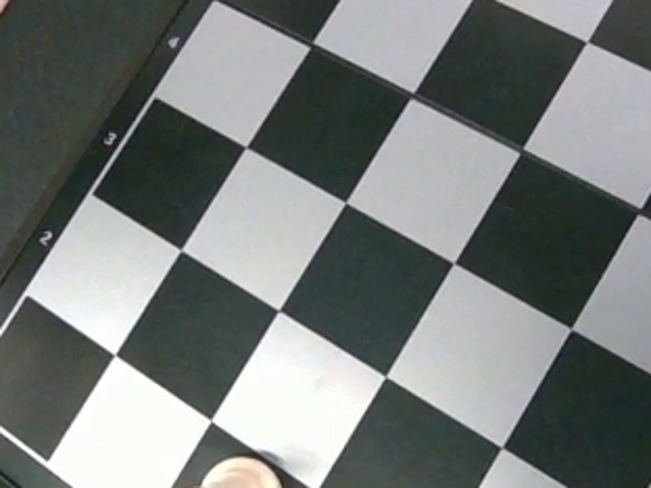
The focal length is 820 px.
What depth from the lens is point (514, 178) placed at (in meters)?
0.20

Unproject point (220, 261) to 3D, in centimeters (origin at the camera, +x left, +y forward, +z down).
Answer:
(2.6, 21.0, 0.5)

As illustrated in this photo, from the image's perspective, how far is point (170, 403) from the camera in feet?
0.67

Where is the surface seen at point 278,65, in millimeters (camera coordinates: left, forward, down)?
(12, 220, -47)

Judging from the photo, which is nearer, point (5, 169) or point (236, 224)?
point (236, 224)

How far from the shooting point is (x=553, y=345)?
7.26 inches

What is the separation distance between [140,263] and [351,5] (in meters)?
0.09

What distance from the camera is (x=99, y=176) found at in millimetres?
225

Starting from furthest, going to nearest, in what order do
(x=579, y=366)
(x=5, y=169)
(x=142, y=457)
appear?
(x=5, y=169) > (x=142, y=457) > (x=579, y=366)

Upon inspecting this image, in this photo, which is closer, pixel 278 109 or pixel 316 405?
pixel 316 405

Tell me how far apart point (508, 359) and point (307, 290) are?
52mm

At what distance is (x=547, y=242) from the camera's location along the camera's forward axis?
19.0cm

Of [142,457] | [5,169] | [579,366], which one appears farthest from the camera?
[5,169]

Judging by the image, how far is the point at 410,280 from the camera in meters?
0.20

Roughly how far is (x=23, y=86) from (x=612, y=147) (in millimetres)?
175

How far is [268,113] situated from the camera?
0.712 feet

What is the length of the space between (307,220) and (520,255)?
5.4cm

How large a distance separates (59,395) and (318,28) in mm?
117

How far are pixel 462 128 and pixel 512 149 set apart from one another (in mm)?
14

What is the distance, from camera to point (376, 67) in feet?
0.70

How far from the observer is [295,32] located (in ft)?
0.73

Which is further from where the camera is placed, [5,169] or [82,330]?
[5,169]

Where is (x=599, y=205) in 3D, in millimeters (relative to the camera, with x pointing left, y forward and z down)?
(-65, 190, -9)
